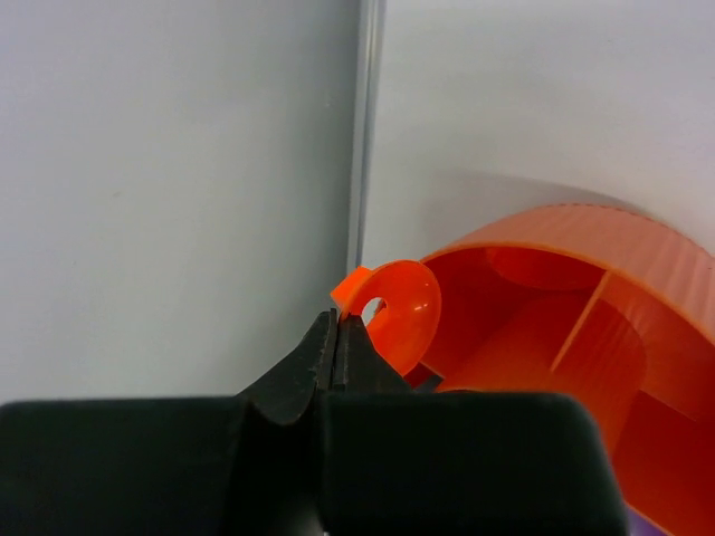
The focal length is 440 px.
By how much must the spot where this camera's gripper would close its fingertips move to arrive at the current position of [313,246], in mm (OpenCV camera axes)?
(-40, -40, 273)

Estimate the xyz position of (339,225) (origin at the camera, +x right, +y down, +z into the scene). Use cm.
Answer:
(-2.3, -4.4, 43.8)

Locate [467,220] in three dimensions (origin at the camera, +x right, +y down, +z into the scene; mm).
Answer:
(62, -28, 257)

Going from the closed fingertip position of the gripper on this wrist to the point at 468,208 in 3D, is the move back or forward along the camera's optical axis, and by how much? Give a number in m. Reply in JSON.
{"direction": "forward", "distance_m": 0.106}

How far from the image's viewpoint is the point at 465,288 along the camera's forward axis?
20.0cm

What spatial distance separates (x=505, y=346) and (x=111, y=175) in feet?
0.80

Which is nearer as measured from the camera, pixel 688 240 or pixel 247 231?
pixel 688 240

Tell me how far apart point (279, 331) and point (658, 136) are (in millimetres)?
342

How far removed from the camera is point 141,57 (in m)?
0.25

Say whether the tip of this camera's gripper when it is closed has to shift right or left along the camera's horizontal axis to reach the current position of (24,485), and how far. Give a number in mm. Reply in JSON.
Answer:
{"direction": "left", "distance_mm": 16}

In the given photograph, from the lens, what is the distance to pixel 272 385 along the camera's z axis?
85 mm

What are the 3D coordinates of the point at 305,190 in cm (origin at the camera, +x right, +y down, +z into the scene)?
(-5.0, -6.9, 38.8)

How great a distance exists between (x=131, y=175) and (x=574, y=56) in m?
0.26

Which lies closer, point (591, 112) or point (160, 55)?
point (591, 112)

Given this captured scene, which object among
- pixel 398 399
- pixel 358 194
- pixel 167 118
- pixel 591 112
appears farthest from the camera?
pixel 358 194

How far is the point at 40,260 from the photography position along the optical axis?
0.25 metres

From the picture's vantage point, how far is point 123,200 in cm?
27.3

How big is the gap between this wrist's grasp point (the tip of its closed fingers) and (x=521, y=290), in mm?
98

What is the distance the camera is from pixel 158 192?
289 millimetres

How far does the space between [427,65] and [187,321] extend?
0.25 meters

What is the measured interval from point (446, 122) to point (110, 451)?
0.804 ft

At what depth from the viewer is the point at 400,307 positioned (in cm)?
16.2

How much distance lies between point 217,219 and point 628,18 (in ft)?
0.90

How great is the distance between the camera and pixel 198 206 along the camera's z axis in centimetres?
31.6

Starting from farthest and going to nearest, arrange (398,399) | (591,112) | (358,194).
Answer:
(358,194) → (591,112) → (398,399)

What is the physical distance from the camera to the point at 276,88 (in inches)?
12.99
